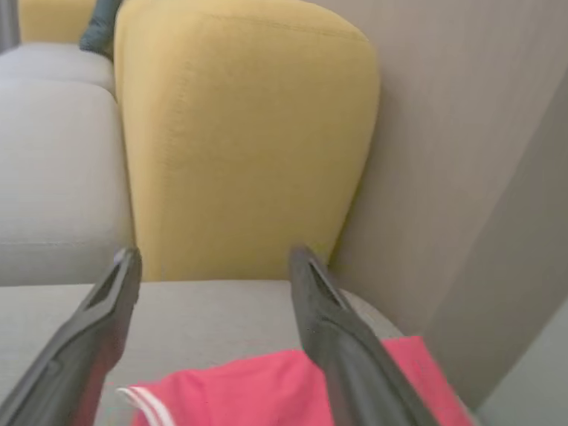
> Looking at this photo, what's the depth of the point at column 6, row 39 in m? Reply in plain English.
The distance from the camera to the point at column 6, row 39 is 2.775 metres.
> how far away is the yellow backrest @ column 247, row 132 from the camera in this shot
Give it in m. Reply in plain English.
Looking through the camera, the yellow backrest @ column 247, row 132 is about 0.447 metres away.
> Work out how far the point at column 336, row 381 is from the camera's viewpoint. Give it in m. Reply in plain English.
In this image, the depth of the point at column 336, row 381 is roughly 0.077 metres.
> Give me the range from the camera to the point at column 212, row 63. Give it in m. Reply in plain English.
In this image, the depth of the point at column 212, row 63 is roughly 0.410 metres.
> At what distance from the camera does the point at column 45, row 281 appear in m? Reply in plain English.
The point at column 45, row 281 sits 0.468 metres from the camera.
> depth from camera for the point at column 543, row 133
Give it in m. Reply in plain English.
The point at column 543, row 133 sits 0.393 metres from the camera.
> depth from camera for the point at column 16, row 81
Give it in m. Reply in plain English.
In this image, the depth of the point at column 16, row 81 is roughly 1.106 metres.
